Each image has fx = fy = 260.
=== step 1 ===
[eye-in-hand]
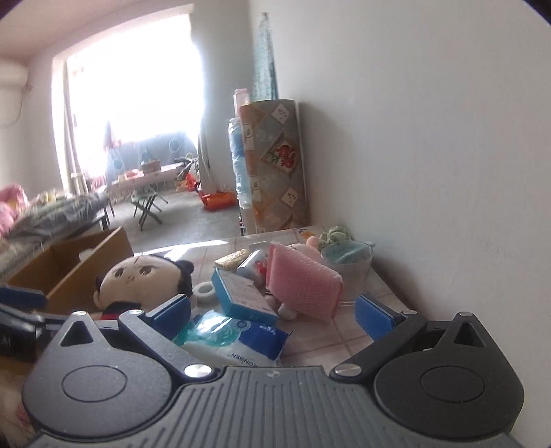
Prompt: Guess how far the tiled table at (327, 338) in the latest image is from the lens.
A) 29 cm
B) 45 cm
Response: A

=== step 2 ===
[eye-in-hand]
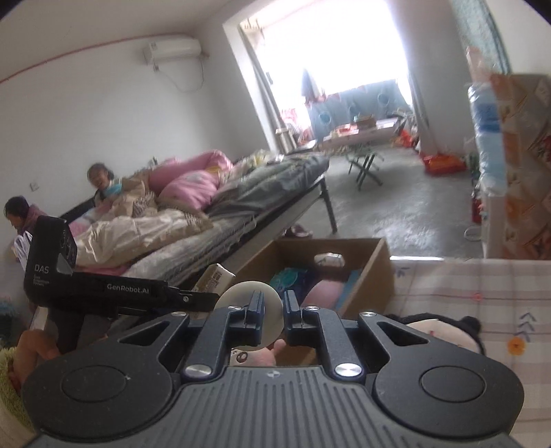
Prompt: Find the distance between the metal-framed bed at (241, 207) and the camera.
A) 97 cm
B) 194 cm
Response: A

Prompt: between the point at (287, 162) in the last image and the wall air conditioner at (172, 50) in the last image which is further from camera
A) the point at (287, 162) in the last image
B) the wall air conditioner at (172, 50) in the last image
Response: B

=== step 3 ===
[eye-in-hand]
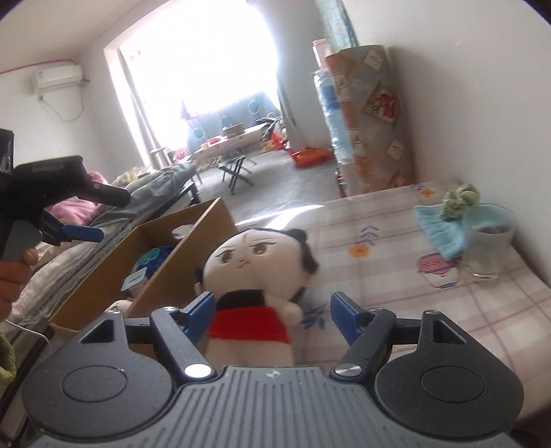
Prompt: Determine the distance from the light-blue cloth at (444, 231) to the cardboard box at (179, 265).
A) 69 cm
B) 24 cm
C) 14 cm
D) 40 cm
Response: D

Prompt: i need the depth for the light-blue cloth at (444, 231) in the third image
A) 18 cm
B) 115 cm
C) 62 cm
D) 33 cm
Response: D

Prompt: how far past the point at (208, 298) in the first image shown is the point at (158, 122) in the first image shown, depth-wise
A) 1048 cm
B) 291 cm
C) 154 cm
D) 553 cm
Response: B

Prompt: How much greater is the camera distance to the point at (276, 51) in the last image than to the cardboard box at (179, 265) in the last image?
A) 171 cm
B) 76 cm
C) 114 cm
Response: A

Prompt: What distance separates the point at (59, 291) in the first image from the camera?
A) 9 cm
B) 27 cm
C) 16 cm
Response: B

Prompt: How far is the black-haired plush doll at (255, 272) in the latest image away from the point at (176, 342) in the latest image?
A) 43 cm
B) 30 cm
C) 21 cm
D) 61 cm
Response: C

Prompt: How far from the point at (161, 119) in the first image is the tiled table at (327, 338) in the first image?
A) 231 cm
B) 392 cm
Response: B

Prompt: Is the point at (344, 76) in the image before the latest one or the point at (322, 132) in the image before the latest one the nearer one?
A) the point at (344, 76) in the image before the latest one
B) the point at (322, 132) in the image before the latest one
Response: A

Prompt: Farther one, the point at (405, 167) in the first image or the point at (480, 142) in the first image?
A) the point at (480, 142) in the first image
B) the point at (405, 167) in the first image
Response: B

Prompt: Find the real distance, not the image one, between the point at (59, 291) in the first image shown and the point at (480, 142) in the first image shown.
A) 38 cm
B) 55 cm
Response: B

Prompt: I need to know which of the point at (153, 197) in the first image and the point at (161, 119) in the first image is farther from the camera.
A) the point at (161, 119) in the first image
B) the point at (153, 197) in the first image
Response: A

